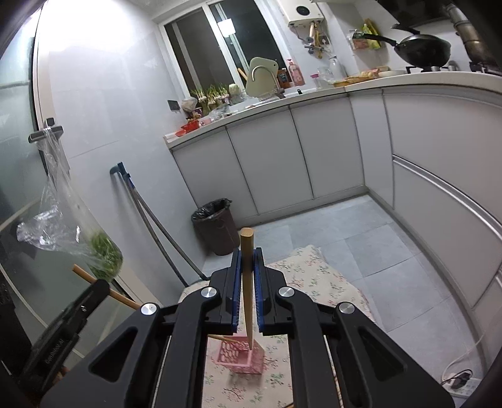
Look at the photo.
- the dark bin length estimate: 36.5 cm.
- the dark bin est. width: 23.8 cm.
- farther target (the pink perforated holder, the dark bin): The dark bin.
